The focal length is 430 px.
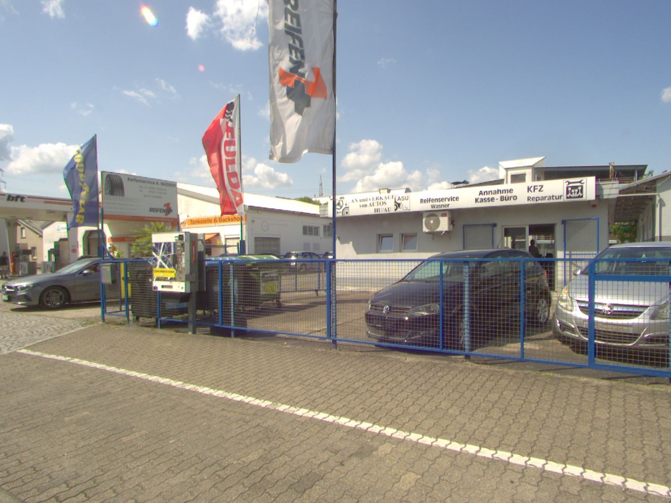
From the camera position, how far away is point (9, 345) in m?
7.29

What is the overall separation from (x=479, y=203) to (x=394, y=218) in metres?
3.39

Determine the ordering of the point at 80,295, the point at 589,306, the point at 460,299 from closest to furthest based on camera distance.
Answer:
the point at 589,306, the point at 460,299, the point at 80,295

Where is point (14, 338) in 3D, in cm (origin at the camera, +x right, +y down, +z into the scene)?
(-569, 149, 787)

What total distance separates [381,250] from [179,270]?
982 centimetres

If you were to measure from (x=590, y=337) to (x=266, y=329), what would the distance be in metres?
5.67

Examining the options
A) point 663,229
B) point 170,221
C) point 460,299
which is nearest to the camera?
point 460,299

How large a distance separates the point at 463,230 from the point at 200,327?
9.30 metres

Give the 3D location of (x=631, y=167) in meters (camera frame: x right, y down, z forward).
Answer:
(44.90, -12.22, 64.53)

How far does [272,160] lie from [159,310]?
4079 mm

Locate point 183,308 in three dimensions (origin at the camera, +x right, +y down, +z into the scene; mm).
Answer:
(-2849, 1029, 8204)

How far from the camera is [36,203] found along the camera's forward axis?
87.6 ft

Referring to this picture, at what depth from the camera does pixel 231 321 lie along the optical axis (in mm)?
7763

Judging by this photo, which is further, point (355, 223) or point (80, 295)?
point (355, 223)

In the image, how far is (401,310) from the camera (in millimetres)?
6140

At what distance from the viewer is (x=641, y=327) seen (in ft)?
15.7

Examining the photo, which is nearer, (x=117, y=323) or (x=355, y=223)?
(x=117, y=323)

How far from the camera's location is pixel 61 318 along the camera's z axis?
10.3 metres

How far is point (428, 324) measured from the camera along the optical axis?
544cm

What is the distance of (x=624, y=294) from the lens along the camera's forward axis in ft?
17.1

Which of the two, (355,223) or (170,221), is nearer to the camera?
(170,221)

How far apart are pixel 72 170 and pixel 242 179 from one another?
8.33 m

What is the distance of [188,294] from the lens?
7900 mm
